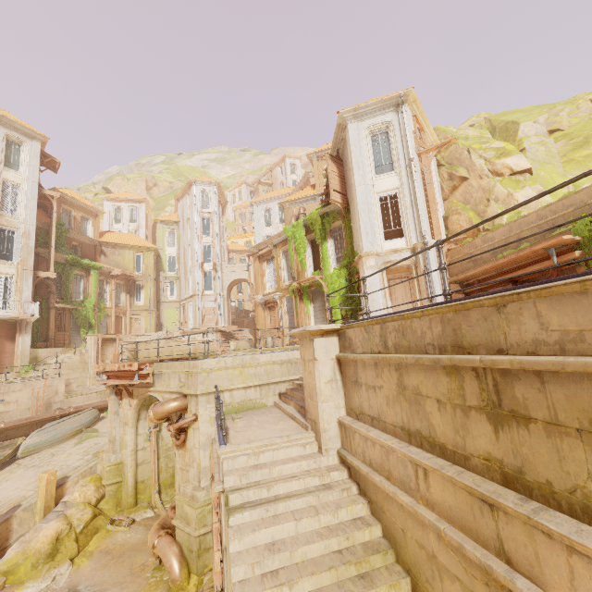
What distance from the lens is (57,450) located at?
16.3m

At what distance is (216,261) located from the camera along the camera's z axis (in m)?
40.3

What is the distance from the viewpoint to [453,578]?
148 inches

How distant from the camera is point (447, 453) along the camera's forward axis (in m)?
4.04

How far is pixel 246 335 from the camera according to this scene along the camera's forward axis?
42.5m

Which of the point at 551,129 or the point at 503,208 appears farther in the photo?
the point at 551,129

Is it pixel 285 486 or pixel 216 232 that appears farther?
pixel 216 232

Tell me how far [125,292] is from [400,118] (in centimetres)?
3479

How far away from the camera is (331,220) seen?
20.0m

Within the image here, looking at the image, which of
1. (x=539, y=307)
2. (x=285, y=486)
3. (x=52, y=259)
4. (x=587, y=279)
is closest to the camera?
(x=587, y=279)

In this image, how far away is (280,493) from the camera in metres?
5.93

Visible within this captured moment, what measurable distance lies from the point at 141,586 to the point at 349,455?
8.48 m

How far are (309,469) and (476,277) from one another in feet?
38.3

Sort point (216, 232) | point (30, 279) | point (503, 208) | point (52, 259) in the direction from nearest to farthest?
point (503, 208), point (30, 279), point (52, 259), point (216, 232)

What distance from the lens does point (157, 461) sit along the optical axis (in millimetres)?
14094

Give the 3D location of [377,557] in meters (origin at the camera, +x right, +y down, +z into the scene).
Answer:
(1.34, 4.28, 4.85)

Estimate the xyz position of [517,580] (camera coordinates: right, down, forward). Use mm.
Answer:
(2142, 2750, 2861)

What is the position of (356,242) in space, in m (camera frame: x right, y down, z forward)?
(3.62, -3.18, 17.70)

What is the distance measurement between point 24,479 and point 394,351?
1808cm

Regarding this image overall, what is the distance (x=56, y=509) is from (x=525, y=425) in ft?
53.2

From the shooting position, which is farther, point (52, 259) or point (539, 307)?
point (52, 259)

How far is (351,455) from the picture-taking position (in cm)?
629

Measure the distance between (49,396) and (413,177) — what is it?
25.8 meters
